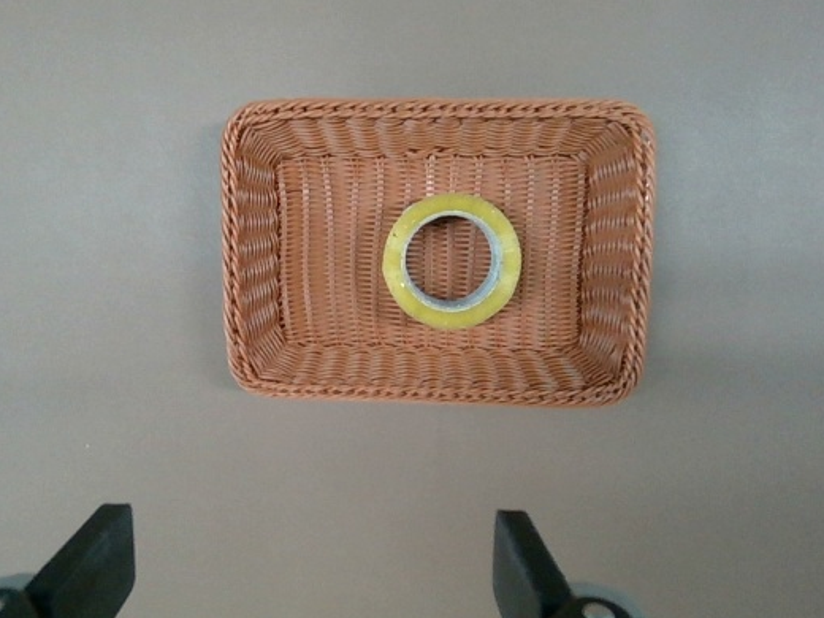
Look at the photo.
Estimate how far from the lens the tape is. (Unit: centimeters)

52 centimeters

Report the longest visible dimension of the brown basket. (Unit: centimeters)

34 centimeters

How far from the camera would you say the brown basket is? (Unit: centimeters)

55 centimeters

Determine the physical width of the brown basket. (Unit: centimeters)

24 centimeters

